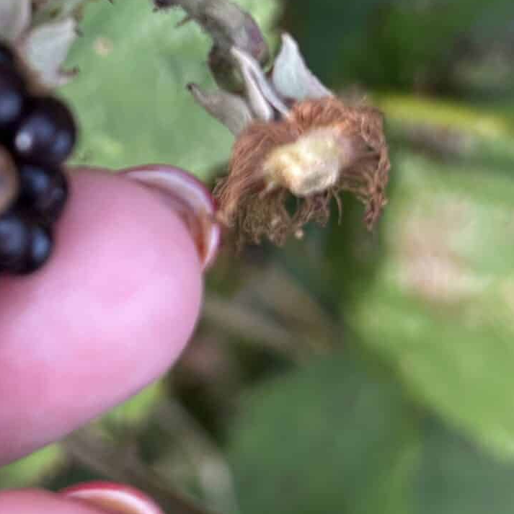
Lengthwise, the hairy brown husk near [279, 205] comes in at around 1.3 cm.
